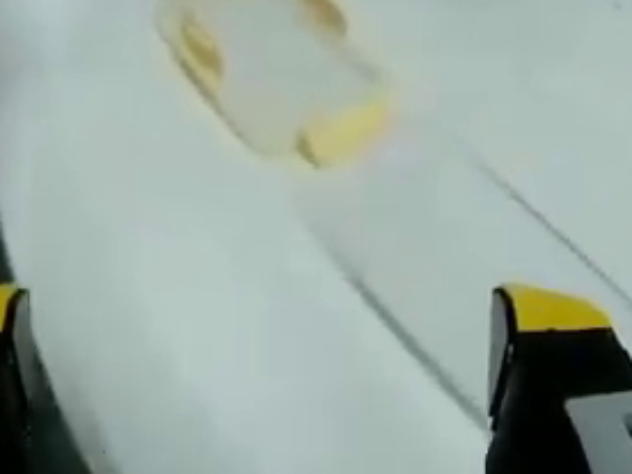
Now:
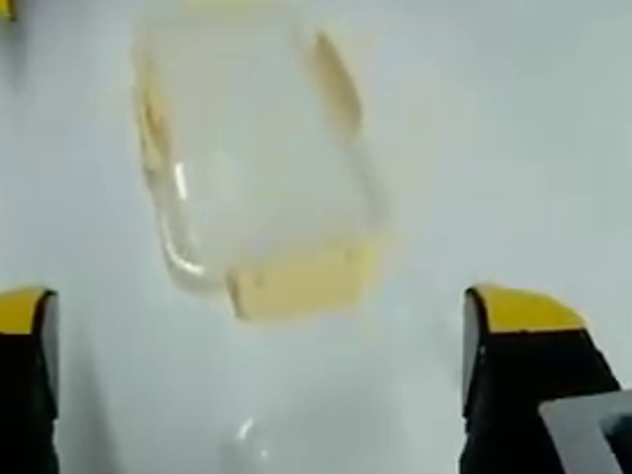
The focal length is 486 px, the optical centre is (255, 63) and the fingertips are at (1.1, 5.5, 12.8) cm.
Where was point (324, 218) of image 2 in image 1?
[344, 93]
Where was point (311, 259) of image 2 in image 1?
[345, 118]
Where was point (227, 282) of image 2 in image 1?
[297, 143]
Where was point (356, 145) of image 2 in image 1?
[348, 46]
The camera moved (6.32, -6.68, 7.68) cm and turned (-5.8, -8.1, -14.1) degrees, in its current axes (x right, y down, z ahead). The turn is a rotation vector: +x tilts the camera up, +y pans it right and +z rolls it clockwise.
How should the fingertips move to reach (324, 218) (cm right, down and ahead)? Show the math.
In image 1: (344, 93)
Lens distortion: small
With the camera's turn undone = (344, 93) rotated by (5.8, 8.1, 14.1) degrees = (412, 74)
Parallax in y = 74 - 218 = -144 px
Pixels from centre = 74 - 63 = 11 px
Depth = (focal length * move down - pixels from centre * move ahead) / parallax = (486 * (-6.68) - 11 * 7.68) / (-144) = (-3246.48 - 84.48) / (-144) = -3330.96 / (-144) = 23.1 cm
Right of the camera: about 3.4 cm
Down from the camera: about 7.7 cm
Offset = (right, down, depth) - fingertips = (3.4, 7.7, 23.1) - (1.1, 5.5, 12.8) = (2.3, 2.2, 10.3) cm
Between the fingers? no
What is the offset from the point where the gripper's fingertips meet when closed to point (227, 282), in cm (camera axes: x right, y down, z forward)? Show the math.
In image 1: (297, 143)
Lens distortion: too large to triangulate
Estimated depth: about 19.5 cm
Right of the camera: about -1.2 cm
Down from the camera: about 9.5 cm
Offset = (right, down, depth) - fingertips = (-1.2, 9.5, 19.5) - (1.1, 5.5, 12.8) = (-2.3, 4.0, 6.7) cm
Between the fingers? no
